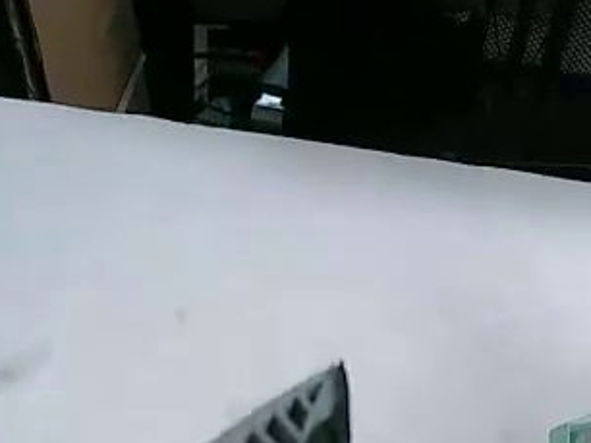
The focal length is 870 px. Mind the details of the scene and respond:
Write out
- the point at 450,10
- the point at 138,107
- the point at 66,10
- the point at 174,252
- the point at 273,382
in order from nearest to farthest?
1. the point at 273,382
2. the point at 174,252
3. the point at 450,10
4. the point at 66,10
5. the point at 138,107

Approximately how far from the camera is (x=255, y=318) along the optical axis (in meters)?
0.423

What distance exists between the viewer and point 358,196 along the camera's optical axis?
0.512m

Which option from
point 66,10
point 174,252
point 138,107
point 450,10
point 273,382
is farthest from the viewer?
point 138,107

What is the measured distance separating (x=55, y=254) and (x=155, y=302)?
6.2 centimetres

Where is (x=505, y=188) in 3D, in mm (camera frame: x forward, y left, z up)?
(532, -130, 21)

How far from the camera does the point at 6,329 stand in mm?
407

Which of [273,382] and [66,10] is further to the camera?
[66,10]

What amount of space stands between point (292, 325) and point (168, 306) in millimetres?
59

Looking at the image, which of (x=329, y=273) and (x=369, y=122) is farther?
(x=369, y=122)

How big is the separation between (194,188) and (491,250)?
0.172 m

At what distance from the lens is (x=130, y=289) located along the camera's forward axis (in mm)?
434

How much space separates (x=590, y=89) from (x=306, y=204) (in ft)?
0.902

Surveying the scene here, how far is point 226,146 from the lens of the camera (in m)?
0.546

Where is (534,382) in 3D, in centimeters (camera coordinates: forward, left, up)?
(39.7, -11.1, -7.5)

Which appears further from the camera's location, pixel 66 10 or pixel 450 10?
pixel 66 10

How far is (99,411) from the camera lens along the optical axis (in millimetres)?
372

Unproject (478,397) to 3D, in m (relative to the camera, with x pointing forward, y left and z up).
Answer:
(0.388, -0.082, -0.080)

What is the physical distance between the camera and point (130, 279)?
1.440 ft

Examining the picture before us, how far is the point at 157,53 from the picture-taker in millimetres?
1837

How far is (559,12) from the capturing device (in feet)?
1.980

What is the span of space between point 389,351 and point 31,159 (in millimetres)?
241

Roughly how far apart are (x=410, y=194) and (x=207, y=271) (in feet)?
0.456
